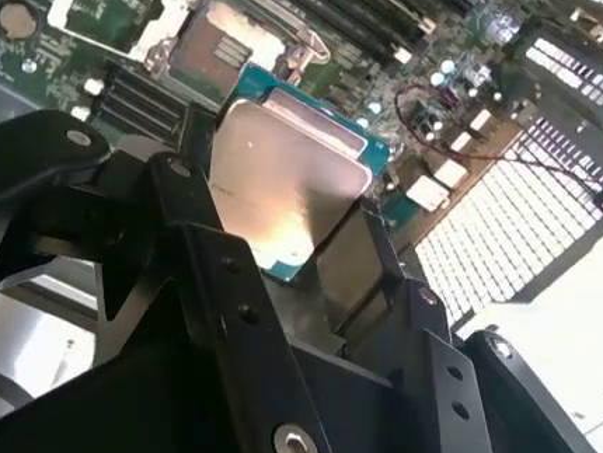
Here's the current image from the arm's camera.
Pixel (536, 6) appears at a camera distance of 32 cm.
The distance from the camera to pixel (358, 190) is 14 cm.
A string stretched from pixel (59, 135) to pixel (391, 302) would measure 7 cm.
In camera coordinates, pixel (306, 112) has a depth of 13 cm.
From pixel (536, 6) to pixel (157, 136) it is 24 cm.
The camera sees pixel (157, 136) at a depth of 35 cm.
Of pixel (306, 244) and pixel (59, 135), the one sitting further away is pixel (306, 244).
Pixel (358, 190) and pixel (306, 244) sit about 2 cm from each other.
